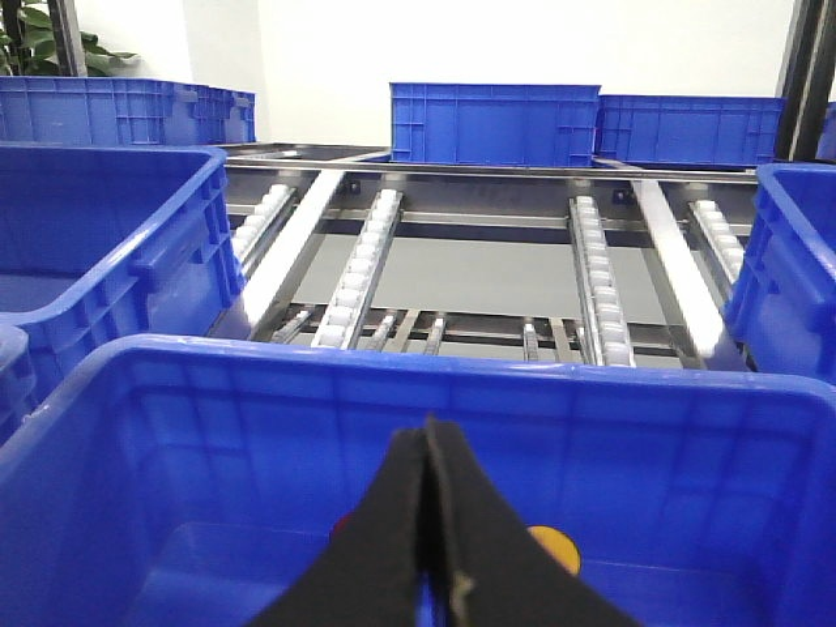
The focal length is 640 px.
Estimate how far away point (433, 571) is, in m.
0.098
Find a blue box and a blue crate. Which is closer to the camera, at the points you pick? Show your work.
Blue box: pixel (643, 129), depth ≈ 164.5 cm
Blue crate: pixel (477, 124), depth ≈ 136.6 cm
Comparison: 136.6 < 164.5
Answer: blue crate
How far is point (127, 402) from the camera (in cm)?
39.8
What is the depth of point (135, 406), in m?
0.403
